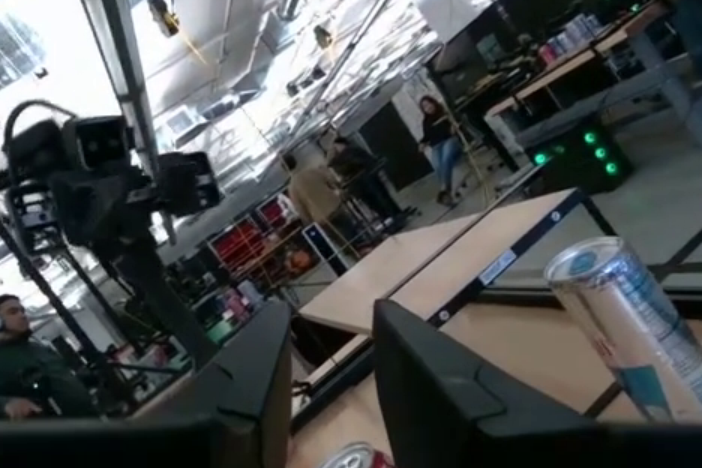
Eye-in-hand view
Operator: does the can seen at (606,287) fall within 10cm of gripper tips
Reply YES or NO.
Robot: NO.
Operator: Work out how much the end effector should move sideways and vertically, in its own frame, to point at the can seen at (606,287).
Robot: 17.9cm right, 7.3cm down.
